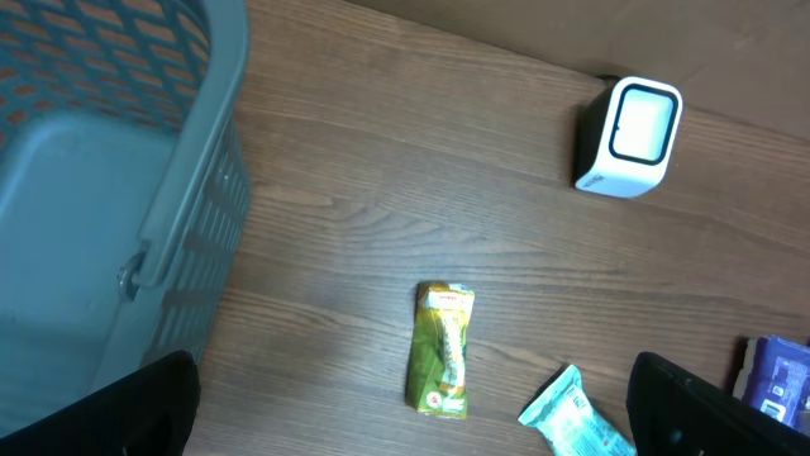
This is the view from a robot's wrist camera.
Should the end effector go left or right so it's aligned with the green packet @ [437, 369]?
Right
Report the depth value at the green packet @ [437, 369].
42.0 centimetres
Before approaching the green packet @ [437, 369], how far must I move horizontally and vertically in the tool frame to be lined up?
Right: 3.0 centimetres and down: 24.0 centimetres
